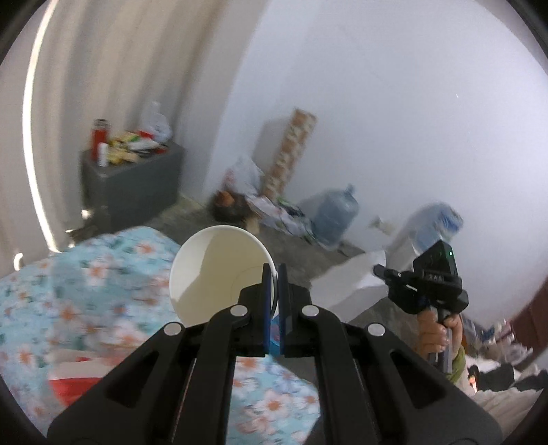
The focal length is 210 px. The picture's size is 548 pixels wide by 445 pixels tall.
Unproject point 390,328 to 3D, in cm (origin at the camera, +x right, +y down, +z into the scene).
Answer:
(74.5, 68.7, 108.9)

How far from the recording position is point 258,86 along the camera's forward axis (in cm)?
114.4

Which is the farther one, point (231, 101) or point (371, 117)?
point (371, 117)

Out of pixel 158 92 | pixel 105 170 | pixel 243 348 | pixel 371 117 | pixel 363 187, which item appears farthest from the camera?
pixel 363 187

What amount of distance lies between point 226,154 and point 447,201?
1.69 meters

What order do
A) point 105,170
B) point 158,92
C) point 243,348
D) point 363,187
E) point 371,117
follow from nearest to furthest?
point 243,348, point 105,170, point 158,92, point 371,117, point 363,187

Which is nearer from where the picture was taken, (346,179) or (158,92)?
(158,92)

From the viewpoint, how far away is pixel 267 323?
0.247 feet

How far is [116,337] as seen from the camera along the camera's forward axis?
0.24 metres

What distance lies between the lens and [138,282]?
348 millimetres

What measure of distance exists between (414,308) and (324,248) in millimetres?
1279

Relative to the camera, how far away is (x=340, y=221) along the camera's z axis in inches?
56.59

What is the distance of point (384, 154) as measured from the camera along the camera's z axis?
1311 millimetres

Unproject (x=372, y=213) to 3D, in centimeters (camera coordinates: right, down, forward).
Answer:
(76.5, -6.7, 153.2)

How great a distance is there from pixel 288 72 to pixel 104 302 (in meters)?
1.69

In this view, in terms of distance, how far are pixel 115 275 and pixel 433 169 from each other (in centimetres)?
178.4

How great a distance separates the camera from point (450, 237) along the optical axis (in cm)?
111.0

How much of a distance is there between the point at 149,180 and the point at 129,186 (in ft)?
0.42

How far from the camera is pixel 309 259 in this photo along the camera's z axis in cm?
136.7

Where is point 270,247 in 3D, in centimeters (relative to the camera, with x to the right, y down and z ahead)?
(-2.3, 15.5, 133.1)

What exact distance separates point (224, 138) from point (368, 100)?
3.331 ft

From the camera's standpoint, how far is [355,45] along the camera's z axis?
1.03 metres

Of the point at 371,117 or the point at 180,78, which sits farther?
the point at 371,117
